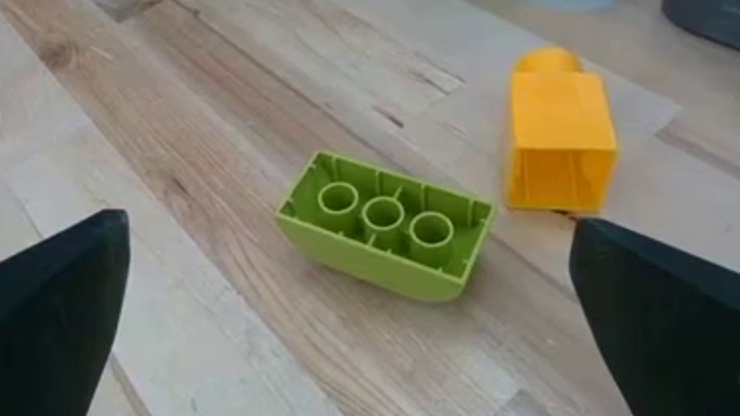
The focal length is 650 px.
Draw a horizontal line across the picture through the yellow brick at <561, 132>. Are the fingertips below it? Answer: yes
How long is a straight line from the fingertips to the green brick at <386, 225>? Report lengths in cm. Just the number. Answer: 10.7
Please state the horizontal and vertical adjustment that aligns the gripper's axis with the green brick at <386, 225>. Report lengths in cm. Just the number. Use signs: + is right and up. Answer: 1.9, -4.8
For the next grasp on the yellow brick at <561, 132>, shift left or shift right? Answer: right
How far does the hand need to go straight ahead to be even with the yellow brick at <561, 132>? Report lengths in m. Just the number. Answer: 0.100
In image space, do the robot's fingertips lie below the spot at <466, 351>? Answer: no
